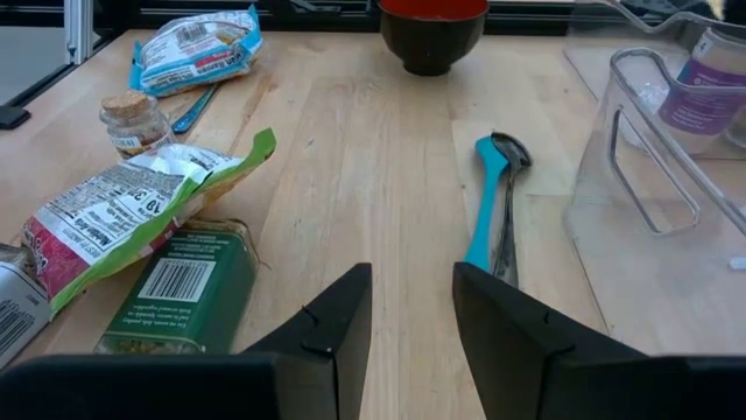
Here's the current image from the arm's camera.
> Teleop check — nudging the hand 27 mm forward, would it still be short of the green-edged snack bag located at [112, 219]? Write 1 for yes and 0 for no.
1
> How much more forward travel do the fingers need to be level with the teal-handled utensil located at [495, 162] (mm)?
192 mm.
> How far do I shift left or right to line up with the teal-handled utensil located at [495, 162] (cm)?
Just about 8.3 cm right.
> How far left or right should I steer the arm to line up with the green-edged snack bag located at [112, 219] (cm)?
Close to 13.2 cm left.
